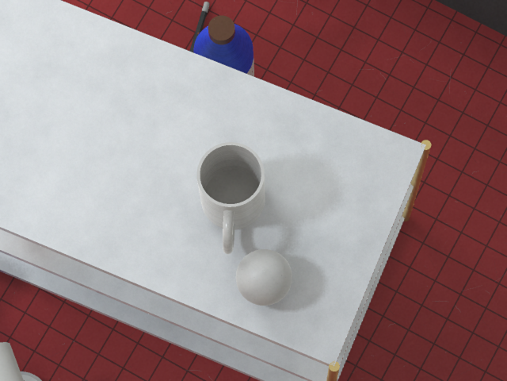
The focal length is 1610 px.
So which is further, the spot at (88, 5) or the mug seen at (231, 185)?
The spot at (88, 5)
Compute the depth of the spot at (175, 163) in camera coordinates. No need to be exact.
About 6ft
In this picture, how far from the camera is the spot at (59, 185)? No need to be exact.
About 6ft
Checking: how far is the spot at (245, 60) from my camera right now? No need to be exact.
About 6ft
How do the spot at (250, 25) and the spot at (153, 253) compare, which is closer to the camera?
The spot at (153, 253)
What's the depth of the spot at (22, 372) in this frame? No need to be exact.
About 6ft
